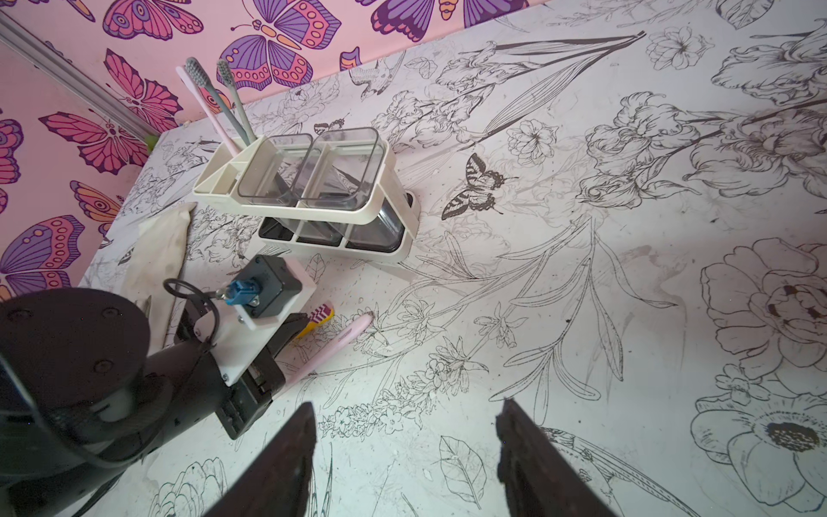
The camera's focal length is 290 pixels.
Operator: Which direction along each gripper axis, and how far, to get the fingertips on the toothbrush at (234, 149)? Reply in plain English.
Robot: Measured from the fingertips in the gripper's frame, the toothbrush at (234, 149) lies 20.9 cm left, 3.6 cm up and 29.9 cm forward.
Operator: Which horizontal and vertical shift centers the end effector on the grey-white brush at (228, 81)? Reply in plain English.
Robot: For the TCP to aim directly at the grey-white brush at (228, 81), the required in-plane correction is 17.8 cm left and 10.1 cm up.
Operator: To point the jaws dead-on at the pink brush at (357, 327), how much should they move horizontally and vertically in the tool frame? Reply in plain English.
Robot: The in-plane displacement from the gripper axis to the pink brush at (357, 327) amounts to 5.2 cm left and 10.8 cm down.
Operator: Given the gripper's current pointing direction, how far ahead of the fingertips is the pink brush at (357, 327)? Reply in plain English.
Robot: The forward distance from the fingertips along the gripper's pointing direction to the pink brush at (357, 327) is 17.2 cm.
